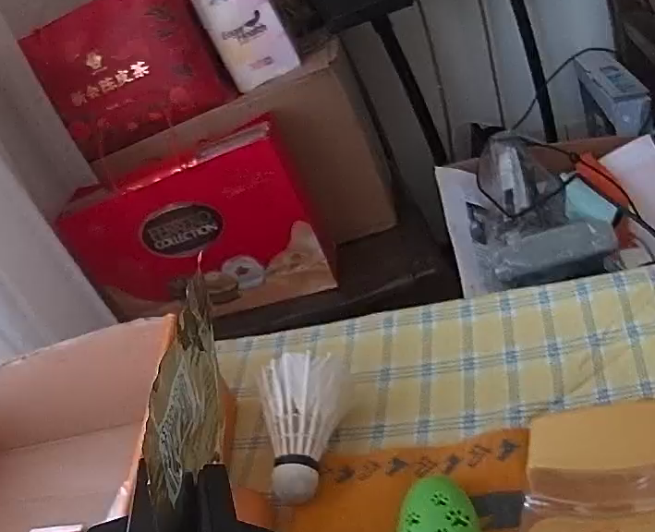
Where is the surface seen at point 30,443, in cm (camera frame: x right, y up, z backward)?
(-26.3, -16.0, -44.1)

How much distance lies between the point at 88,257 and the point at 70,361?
0.398 metres

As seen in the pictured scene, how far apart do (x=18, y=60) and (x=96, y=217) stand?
0.249 m

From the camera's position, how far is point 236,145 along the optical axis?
2.157 feet

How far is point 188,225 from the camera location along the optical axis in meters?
0.714

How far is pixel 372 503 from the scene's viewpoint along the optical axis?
0.294m

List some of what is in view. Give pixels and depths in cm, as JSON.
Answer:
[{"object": "checked worktop", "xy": [470, 325], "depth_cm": 39.2}]

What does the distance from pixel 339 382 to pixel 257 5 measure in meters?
0.554

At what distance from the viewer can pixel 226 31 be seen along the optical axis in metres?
0.709

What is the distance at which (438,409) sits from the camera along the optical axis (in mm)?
346

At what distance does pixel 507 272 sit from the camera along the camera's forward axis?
0.612 metres

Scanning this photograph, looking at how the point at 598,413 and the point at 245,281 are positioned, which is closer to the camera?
the point at 598,413

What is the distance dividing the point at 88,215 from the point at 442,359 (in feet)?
1.725

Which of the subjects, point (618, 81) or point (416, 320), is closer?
point (416, 320)

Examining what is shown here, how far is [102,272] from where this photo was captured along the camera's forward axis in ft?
2.487

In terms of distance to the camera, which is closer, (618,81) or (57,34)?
(57,34)

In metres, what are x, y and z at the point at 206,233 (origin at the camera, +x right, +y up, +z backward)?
(-0.155, 0.043, -0.724)

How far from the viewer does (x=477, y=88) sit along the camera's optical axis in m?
1.026
